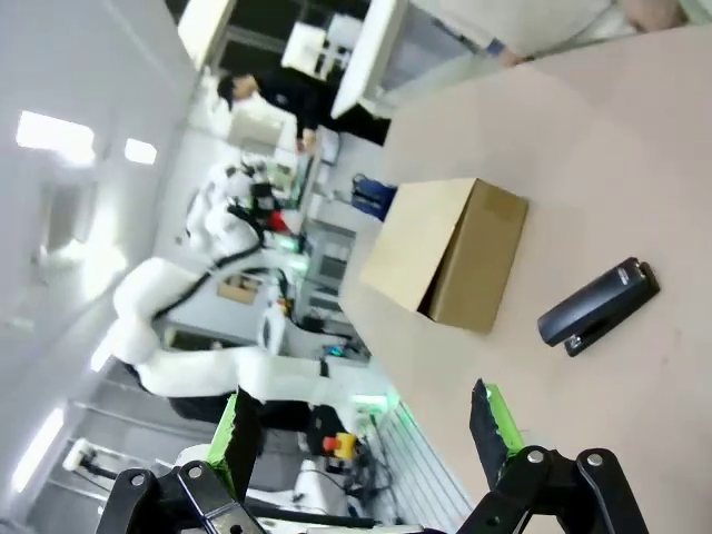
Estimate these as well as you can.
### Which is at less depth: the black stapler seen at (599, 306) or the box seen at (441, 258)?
The black stapler is nearer.

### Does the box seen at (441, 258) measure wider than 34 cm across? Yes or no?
No

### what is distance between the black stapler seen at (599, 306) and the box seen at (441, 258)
They're about 0.209 m apart.

